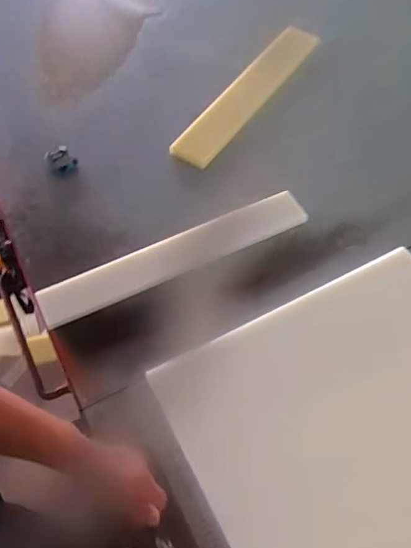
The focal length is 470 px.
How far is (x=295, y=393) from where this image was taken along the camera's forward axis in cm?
89.3

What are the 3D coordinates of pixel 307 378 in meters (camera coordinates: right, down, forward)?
(0.195, 0.201, 0.893)

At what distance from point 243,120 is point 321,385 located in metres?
0.637

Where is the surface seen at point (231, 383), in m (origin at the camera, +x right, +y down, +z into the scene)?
(0.052, 0.218, 0.914)

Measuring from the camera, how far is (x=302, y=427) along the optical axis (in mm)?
889

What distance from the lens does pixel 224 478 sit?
89.6 centimetres

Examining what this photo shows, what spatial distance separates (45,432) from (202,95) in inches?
37.91

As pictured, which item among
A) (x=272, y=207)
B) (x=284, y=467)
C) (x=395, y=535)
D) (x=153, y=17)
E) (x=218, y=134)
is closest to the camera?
(x=395, y=535)

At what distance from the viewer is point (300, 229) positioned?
0.972 m

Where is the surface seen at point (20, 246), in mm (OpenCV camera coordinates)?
(-378, -56, 947)

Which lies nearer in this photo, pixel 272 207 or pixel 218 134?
pixel 272 207

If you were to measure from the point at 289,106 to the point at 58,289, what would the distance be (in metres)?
0.691

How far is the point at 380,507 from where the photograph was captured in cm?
82.0

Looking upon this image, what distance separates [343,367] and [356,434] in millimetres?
127

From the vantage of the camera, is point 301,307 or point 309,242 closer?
point 301,307

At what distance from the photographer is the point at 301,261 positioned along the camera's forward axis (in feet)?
3.106

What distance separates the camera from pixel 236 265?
93.5cm

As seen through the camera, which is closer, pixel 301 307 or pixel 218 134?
pixel 301 307

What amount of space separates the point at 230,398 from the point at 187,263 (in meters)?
0.282

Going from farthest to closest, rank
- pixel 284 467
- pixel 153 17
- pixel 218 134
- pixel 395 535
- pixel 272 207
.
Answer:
pixel 153 17
pixel 218 134
pixel 272 207
pixel 284 467
pixel 395 535

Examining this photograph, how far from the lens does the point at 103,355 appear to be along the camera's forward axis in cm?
83.0

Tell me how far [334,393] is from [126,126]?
0.760 m

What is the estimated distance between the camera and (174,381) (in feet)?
2.993
